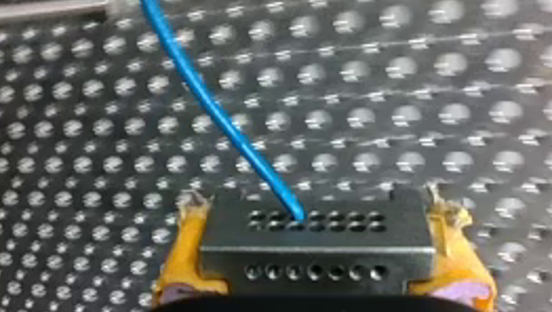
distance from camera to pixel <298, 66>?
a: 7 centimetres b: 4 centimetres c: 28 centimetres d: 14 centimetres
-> c
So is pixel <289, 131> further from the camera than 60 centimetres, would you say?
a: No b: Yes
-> a
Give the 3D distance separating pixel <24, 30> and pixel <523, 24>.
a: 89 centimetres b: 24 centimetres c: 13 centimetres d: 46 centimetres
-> b
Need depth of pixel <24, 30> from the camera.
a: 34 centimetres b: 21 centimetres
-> a
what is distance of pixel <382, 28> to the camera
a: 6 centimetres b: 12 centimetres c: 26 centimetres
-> c
